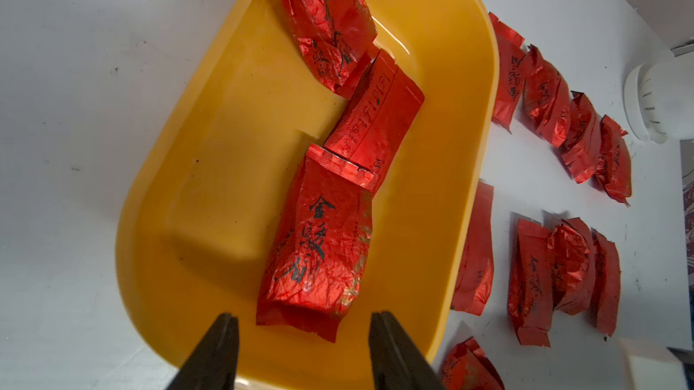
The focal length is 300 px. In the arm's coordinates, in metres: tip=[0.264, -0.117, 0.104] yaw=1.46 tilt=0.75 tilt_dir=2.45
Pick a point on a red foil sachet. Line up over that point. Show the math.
Red foil sachet: at (318, 252)
Going straight down, the gripper lands at: (236, 267)
Error right in the picture ~ 0.038 m
Error up in the picture ~ 0.010 m
Picture right, in the arm's axes = (cos(yaw), sin(yaw)) = (cos(1.46), sin(1.46)) = (0.111, 0.994)
Picture up, in the arm's axes = (-sin(yaw), cos(yaw)) = (-0.994, 0.111)
Move = error right * picture right + error up * picture up = 0.038 * (0.111, 0.994) + 0.010 * (-0.994, 0.111) = (-0.006, 0.039) m
Target = tip + move = (0.264, -0.117) + (-0.006, 0.039) = (0.258, -0.078) m
Distance to move = sqrt((-0.006)**2 + 0.039**2) = 0.039 m
Lined up already (within 0.02 m)? 0.039 >= 0.02, so no
